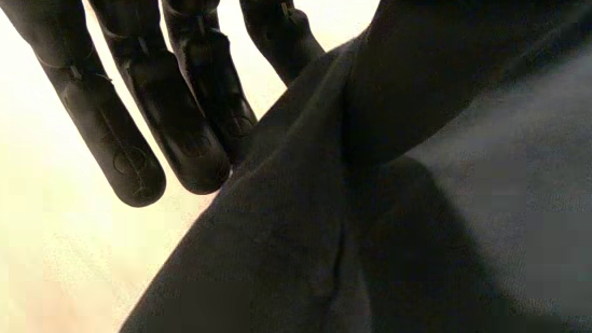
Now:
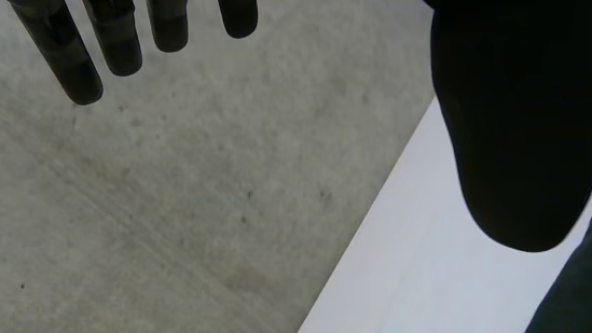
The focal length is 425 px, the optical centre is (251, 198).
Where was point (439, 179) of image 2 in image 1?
out of view
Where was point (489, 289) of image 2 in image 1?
out of view
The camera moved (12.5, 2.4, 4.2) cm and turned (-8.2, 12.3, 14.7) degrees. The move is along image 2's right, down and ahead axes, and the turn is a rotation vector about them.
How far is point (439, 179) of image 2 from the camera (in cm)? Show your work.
Match in image 1: out of view, so can't triangulate
Depth by eye ≈ 53.6 cm
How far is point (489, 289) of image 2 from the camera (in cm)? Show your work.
Match in image 1: out of view, so can't triangulate
Depth by eye ≈ 33.3 cm
